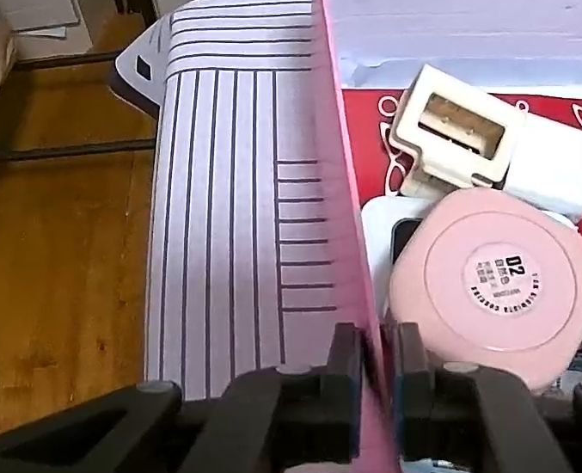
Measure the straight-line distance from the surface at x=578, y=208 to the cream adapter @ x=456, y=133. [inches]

2.5 in.

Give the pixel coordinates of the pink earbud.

This image doesn't seem to have a pink earbud in it.

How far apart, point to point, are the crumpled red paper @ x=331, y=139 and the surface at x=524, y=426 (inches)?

I can't tell, because I don't see any crumpled red paper.

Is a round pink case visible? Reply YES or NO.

YES.

